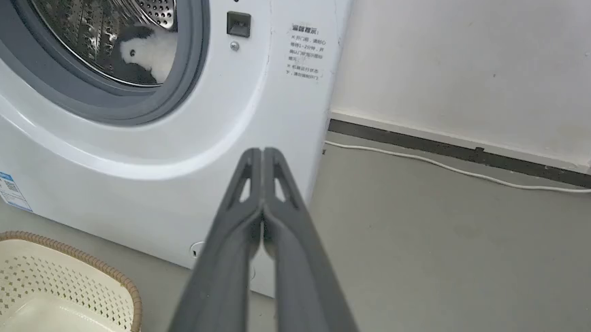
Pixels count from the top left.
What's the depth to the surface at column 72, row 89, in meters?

0.428 meters

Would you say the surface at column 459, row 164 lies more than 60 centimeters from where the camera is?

yes

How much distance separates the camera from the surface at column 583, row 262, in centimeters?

74.8 centimeters

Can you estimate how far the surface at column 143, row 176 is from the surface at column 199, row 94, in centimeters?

17.1 centimeters

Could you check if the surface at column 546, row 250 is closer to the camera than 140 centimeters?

yes

